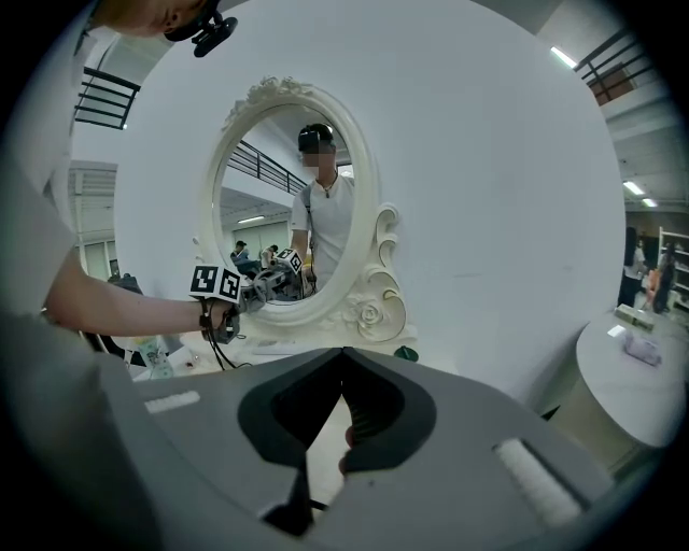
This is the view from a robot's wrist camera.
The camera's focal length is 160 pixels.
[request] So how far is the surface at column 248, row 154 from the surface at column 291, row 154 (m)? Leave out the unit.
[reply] 2.385
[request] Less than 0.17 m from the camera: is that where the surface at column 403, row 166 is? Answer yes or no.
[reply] no
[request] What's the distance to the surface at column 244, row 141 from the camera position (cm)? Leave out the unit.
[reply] 285.6
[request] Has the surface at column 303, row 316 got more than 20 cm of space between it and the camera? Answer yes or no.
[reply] yes
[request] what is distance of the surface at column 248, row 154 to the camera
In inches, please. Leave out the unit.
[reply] 120.3
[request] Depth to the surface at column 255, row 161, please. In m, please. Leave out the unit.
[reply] 3.314
